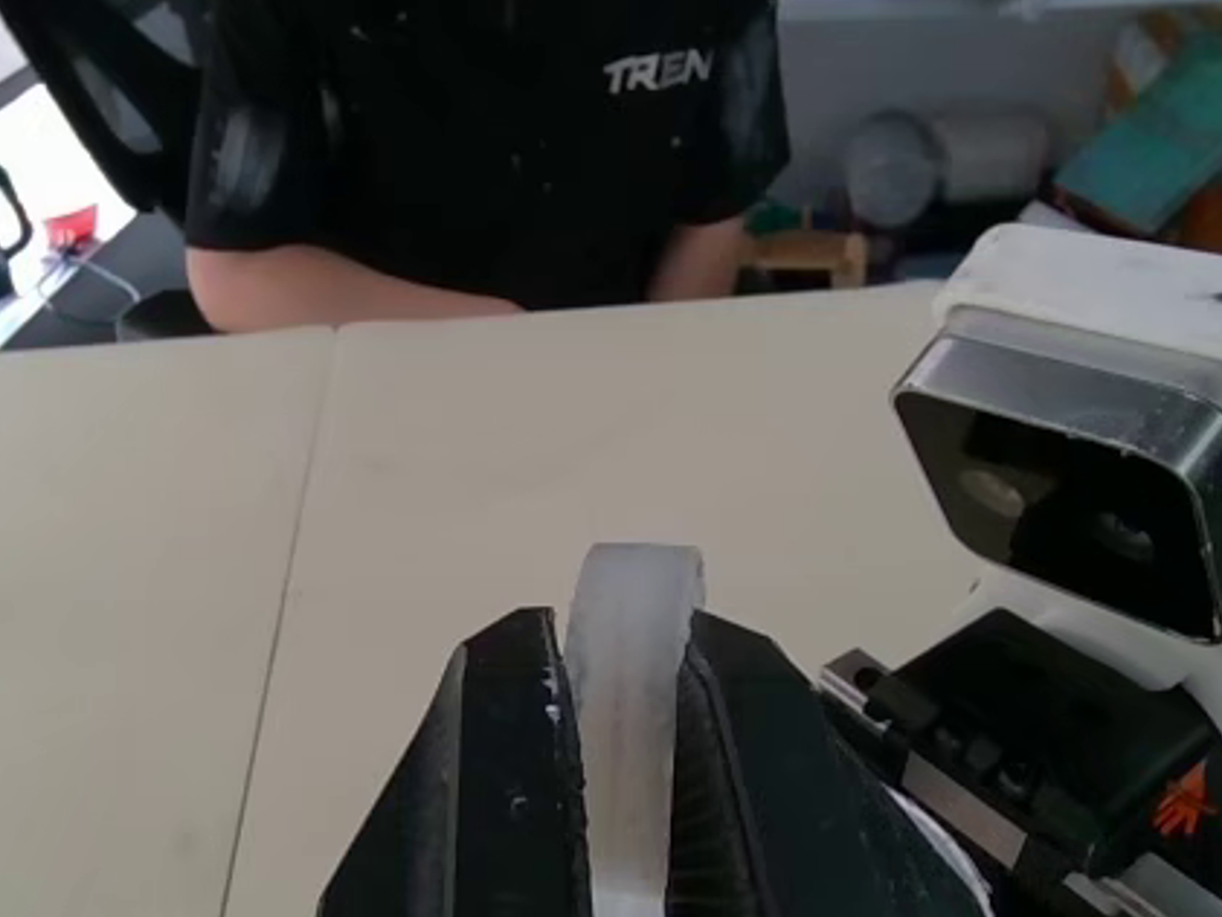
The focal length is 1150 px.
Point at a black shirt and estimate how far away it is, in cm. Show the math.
Location: (489, 76)
Opposite edges: (207, 82), (776, 82)
Apparent size = 776 - 207 = 569 px
True size ~ 41.8 cm
Depth = focal length * true size / apparent size = 1150 * 41.8 / 569 = 84.5 cm
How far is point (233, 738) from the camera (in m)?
0.388
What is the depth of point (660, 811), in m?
0.091
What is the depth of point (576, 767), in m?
0.076
